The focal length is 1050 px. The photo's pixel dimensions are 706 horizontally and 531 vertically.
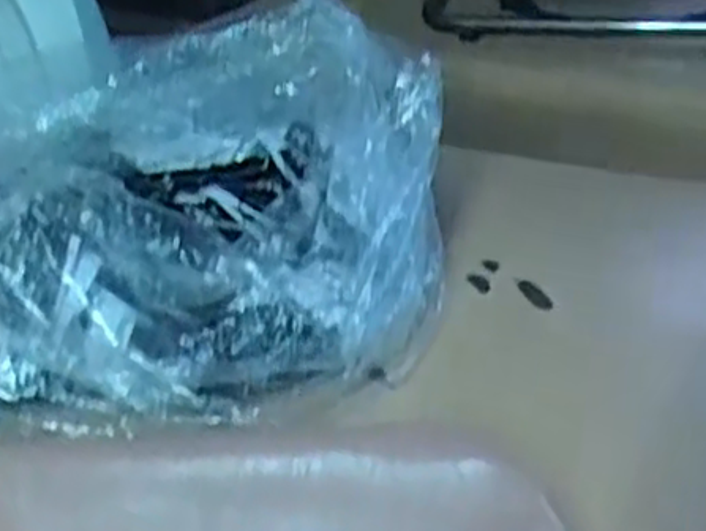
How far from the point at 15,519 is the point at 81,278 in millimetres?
133

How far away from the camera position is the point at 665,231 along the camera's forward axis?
1.977ft

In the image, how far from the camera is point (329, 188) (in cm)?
56.1

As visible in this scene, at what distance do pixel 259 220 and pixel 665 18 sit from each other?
0.45m

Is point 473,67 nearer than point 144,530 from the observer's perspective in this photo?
No

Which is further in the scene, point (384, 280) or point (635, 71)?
point (635, 71)

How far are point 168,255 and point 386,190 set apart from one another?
0.12 metres

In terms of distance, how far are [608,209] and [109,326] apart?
0.30 meters

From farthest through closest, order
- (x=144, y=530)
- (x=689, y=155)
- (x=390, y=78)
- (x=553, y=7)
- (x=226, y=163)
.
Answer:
1. (x=553, y=7)
2. (x=689, y=155)
3. (x=226, y=163)
4. (x=390, y=78)
5. (x=144, y=530)

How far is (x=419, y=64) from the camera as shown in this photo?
523mm

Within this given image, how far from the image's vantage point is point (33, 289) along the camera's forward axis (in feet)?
1.62

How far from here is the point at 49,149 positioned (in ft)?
1.65

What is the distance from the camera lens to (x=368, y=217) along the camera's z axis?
0.54 meters

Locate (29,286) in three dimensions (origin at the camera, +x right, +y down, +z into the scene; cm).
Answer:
(-15.4, 1.0, 49.5)

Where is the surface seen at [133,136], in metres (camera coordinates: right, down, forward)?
(-0.121, -0.071, 0.574)

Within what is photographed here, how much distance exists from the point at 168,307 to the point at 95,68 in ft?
0.57

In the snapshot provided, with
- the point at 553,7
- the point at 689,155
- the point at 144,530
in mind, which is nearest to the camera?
the point at 144,530

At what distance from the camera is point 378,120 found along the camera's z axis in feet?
1.75

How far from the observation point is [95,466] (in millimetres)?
408

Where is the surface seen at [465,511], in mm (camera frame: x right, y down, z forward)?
(41, 90, 383)

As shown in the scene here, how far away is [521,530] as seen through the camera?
14.87 inches

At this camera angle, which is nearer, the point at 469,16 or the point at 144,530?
the point at 144,530

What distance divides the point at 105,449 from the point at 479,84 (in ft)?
1.63
